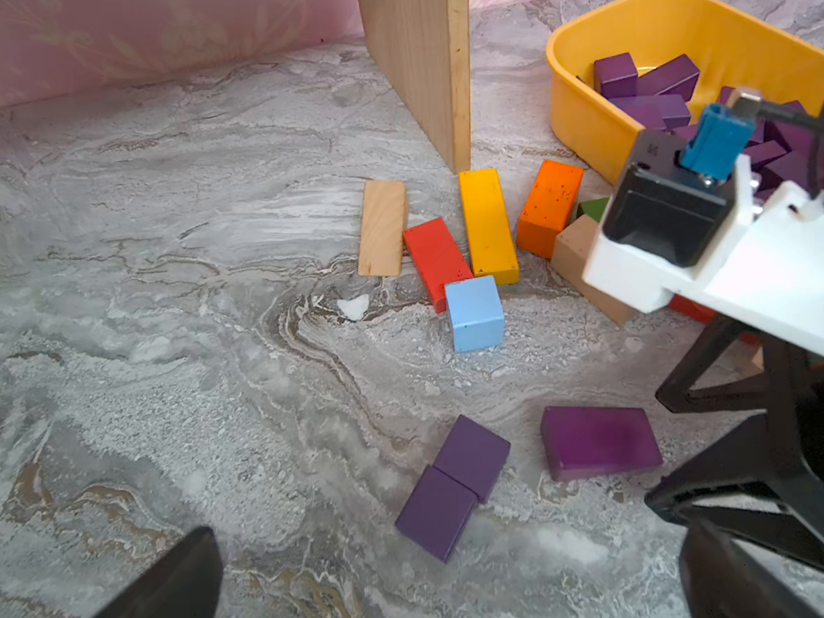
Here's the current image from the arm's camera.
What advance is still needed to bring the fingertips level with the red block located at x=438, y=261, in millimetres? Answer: 217 millimetres
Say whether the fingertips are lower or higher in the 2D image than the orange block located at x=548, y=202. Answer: Lower
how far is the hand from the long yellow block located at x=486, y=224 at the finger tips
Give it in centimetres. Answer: 24.4 centimetres
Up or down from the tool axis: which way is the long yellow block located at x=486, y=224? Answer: Down
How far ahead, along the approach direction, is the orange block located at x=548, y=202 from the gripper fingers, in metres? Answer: 0.237 metres
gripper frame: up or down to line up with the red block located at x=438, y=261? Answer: Down
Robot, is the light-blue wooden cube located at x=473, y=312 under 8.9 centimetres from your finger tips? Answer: No
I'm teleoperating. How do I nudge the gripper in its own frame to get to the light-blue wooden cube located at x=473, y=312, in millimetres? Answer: Right by 12 millimetres; down by 50 millimetres; forward by 168 millimetres
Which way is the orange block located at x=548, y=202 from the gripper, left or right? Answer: Right
